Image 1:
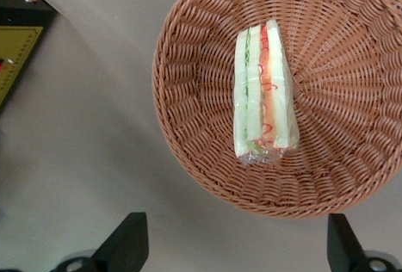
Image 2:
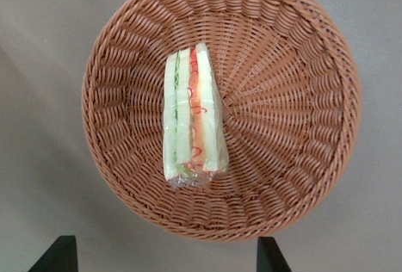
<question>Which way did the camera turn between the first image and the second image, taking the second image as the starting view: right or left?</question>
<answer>left</answer>
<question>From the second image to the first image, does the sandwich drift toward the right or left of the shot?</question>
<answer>right</answer>
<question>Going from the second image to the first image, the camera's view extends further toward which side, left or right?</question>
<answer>left</answer>
